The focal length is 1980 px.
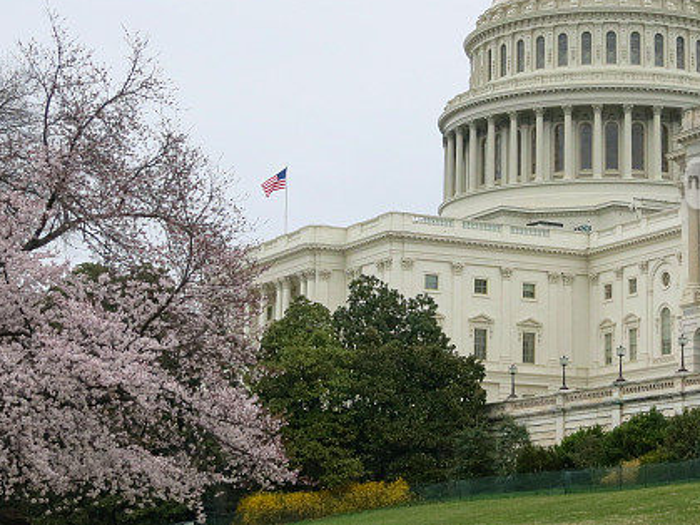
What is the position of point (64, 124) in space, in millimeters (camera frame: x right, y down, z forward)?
(-5746, -2773, 39812)

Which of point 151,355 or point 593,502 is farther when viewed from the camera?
point 593,502

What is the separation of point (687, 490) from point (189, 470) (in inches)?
1089

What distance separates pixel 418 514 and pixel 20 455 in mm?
36657

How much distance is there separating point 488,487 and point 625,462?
5.69m

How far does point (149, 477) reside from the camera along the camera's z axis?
4079 centimetres

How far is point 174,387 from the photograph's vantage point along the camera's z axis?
3920 cm

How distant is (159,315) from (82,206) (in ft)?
8.91

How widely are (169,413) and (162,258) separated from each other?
3459mm

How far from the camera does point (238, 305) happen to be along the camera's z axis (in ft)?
135

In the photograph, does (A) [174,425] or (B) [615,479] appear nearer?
(A) [174,425]

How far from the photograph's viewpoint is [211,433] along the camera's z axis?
41865mm

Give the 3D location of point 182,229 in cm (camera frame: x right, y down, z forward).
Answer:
(-336, -66, 3985)

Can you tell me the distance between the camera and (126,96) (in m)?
39.9

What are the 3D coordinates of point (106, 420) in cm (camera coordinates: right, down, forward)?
(-488, 315, 3982)

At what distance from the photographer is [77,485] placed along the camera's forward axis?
143ft

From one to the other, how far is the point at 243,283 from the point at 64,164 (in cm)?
457

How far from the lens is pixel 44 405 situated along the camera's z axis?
38.5m

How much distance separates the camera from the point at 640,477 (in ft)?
238

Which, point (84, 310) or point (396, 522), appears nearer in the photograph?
point (84, 310)

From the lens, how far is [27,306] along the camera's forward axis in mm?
37902
